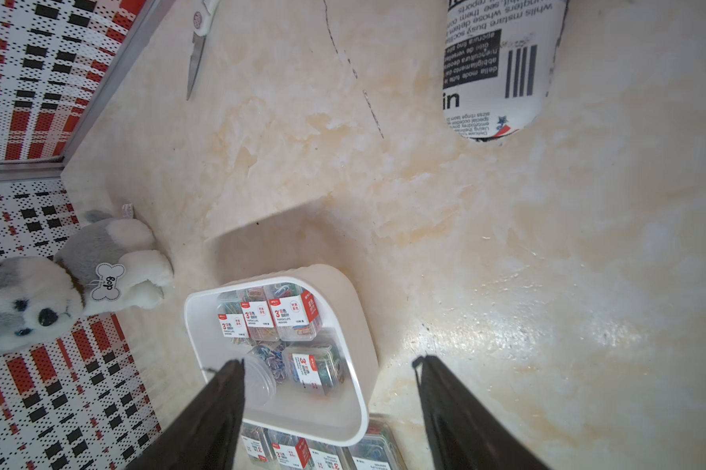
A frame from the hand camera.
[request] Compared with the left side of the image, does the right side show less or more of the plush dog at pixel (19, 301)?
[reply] less
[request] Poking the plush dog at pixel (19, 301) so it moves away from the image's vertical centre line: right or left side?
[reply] right
